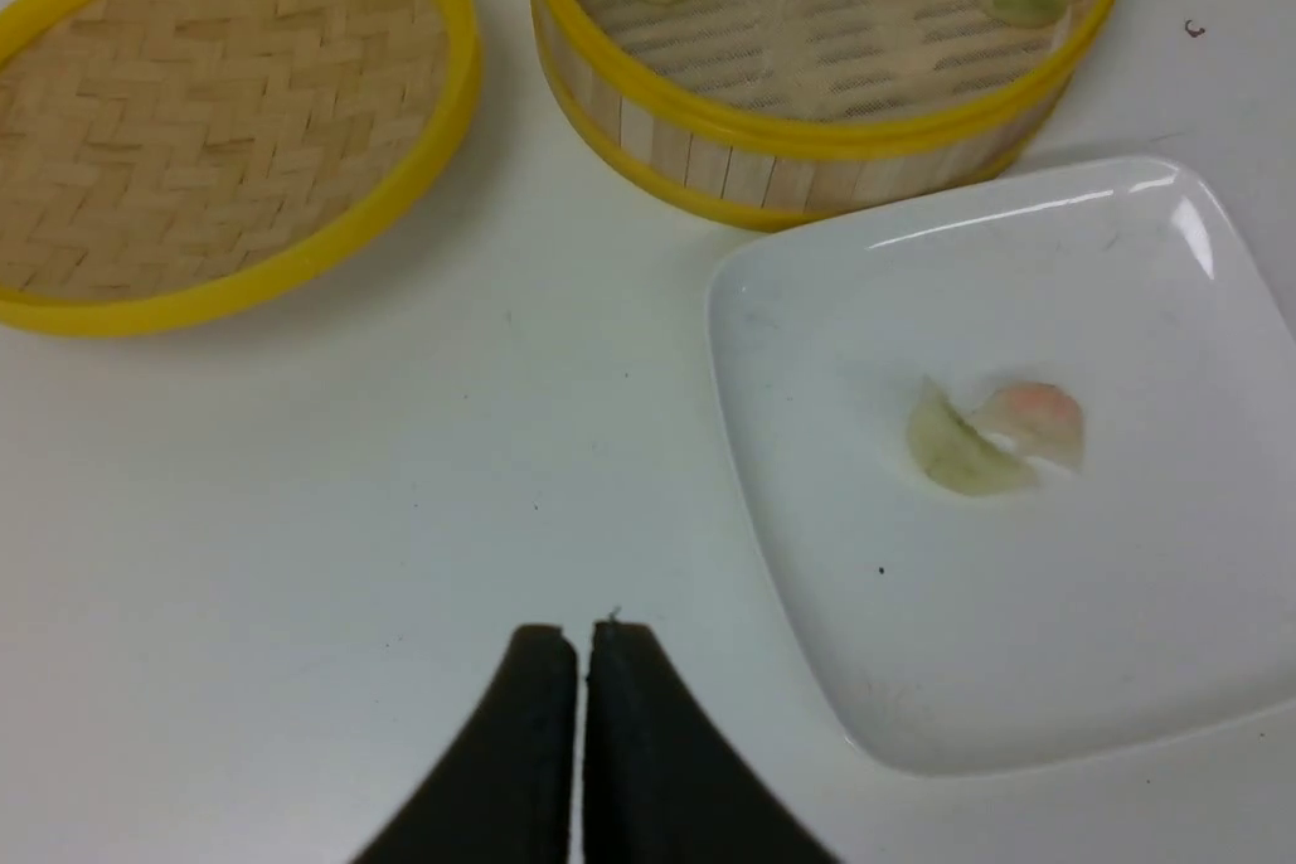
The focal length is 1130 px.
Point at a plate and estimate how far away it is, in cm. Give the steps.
Pixel: (1069, 663)
Edge pixels: (976, 186), (1117, 748)
Size in the image = √((1117 - 976)² + (748 - 186)²) = 579 px
True size ≈ 23.6 cm
Depth = focal length × true size / size in the image = 1130 × 23.6 / 579 = 46.1 cm
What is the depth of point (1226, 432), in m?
0.466
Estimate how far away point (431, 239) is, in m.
0.513
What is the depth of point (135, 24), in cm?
54.5
